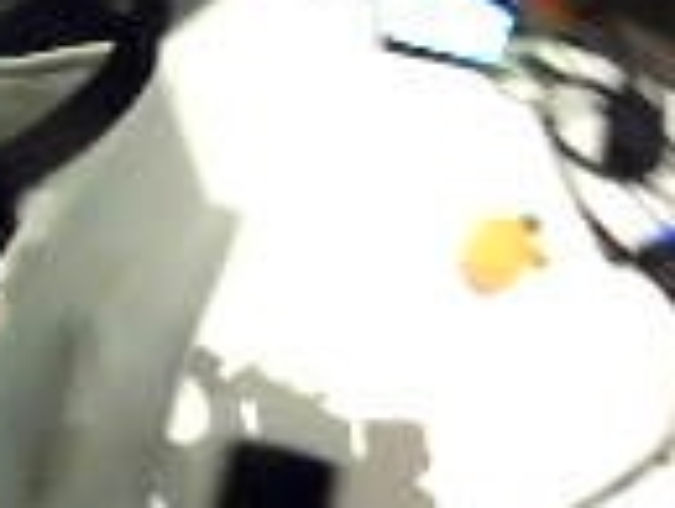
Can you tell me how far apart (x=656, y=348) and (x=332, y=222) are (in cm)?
27.5

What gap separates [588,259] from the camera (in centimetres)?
30.4

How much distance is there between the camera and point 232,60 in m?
0.424

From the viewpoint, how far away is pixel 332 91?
39.5 cm

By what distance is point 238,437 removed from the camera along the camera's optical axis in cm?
24.4

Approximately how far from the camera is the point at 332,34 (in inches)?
17.67

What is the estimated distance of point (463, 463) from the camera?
23.4 centimetres

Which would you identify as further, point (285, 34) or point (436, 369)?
point (285, 34)

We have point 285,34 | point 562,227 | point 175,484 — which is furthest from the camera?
point 285,34

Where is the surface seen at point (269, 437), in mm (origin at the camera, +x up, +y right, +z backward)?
(-109, -44, -244)

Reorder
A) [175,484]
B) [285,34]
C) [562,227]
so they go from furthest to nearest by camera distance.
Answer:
1. [285,34]
2. [562,227]
3. [175,484]

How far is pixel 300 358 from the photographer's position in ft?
0.883

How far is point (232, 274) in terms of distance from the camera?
0.979 ft

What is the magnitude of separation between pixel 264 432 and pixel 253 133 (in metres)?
0.245

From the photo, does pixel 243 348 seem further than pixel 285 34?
No

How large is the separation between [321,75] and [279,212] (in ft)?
0.556

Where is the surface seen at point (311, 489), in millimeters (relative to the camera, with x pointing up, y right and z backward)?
(-134, -19, -223)

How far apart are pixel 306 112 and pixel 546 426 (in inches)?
12.72

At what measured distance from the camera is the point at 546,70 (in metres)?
0.409

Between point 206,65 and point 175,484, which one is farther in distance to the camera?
point 206,65

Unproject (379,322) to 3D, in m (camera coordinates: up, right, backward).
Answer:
(-0.045, 0.027, -0.281)

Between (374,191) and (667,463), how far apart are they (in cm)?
31.2

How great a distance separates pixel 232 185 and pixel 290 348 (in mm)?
141
